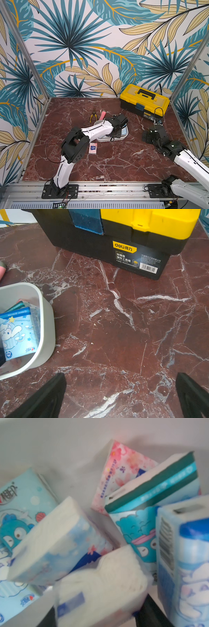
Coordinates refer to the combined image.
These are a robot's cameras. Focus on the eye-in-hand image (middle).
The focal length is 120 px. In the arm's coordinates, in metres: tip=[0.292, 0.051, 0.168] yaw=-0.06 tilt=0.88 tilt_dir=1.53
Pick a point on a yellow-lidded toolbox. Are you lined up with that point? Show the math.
Yellow-lidded toolbox: pixel (136, 219)
Going straight down, the gripper lands at: (122, 372)
Offset right in the image ≈ 0.025 m
Offset up in the image ≈ 0.204 m
Image right, in the arm's axes = (cos(yaw), sin(yaw)) = (cos(-0.06), sin(-0.06)) = (0.998, -0.060)
Image up, in the arm's axes = (-sin(yaw), cos(yaw)) = (0.060, 0.998)
Move = offset right × image right + offset up × image up = 0.025 × (0.998, -0.060) + 0.204 × (0.060, 0.998) = (0.037, 0.202) m
New position = tip + move = (0.292, 0.051) + (0.037, 0.202) = (0.329, 0.253) m
Distance to move = √(0.037² + 0.202²) = 0.205 m
Lined up (within 0.02 m)? 0.205 ≥ 0.02, so no
